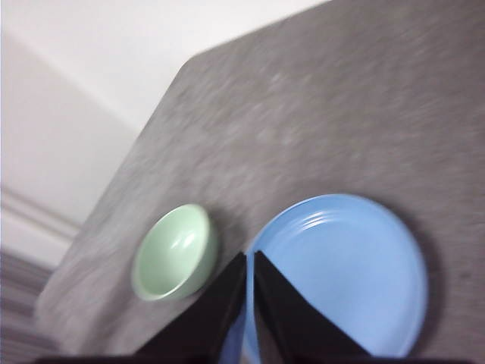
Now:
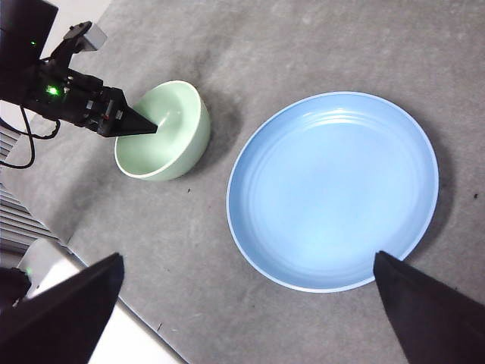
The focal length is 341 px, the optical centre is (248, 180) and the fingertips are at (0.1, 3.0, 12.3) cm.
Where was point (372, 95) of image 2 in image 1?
[351, 194]
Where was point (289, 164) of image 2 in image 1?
[288, 266]
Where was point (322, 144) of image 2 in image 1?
[315, 243]
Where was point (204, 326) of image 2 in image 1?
out of view
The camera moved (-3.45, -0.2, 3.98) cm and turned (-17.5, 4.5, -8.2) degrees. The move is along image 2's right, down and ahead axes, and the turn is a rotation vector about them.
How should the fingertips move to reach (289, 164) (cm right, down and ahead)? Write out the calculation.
Match in image 1: (288, 266)
Lens distortion: small
With the camera's turn undone = (288, 266) rotated by (17.5, -4.5, 8.2) degrees = (255, 163)
Disparity in x = 255 - 289 = -34 px
Pixels from centre = 255 - 248 = 7 px
Depth = (focal length * move right - pixels from centre * move ahead) / disparity = (341 * (-3.45) - 7 * 3.98) / (-34) = (-1176.45 - 27.86) / (-34) = -1204.31 / (-34) = 35.4 cm
Right of the camera: about 4.2 cm
Down from the camera: about -1.8 cm
From the fingertips = (right, down, depth) - fingertips = (4.2, -1.8, 35.4) - (0.1, 3.0, 12.3) = (4.1, -4.8, 23.1) cm
Between the fingers? no
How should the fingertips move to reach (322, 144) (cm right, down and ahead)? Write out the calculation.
Match in image 1: (315, 243)
Lens distortion: small
With the camera's turn undone = (315, 243) rotated by (17.5, -4.5, 8.2) degrees = (285, 145)
Disparity in x = 285 - 322 = -37 px
Pixels from centre = 285 - 248 = 37 px
Depth = (focal length * move right - pixels from centre * move ahead) / disparity = (341 * (-3.45) - 37 * 3.98) / (-37) = (-1176.45 - 147.26) / (-37) = -1323.71 / (-37) = 35.8 cm
Right of the camera = (x - centre x) * depth / focal length = (322 - 248) * 35.8 / 341 = 7.8 cm
Down from the camera = (y - centre y) * depth / focal length = (144 - 180) * 35.8 / 341 = -3.8 cm
From the fingertips = (right, down, depth) - fingertips = (7.8, -3.8, 35.8) - (0.1, 3.0, 12.3) = (7.7, -6.8, 23.5) cm
Between the fingers? no
